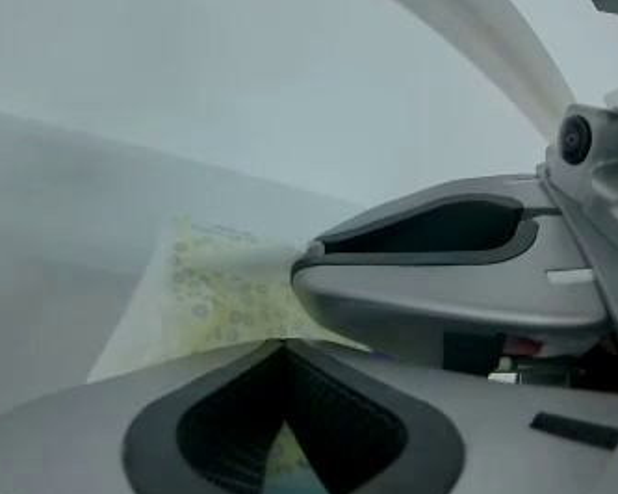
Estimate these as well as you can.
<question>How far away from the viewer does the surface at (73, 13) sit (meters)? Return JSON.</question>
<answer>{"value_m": 0.362}</answer>
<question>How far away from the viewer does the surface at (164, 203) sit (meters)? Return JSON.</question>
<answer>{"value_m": 0.518}</answer>
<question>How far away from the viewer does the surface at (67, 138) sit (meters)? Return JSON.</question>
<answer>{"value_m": 0.493}</answer>
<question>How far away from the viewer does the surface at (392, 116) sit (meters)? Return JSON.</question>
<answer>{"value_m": 0.837}</answer>
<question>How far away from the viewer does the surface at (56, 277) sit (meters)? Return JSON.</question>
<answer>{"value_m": 0.353}</answer>
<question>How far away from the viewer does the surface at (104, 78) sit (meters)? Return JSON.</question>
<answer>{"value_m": 0.468}</answer>
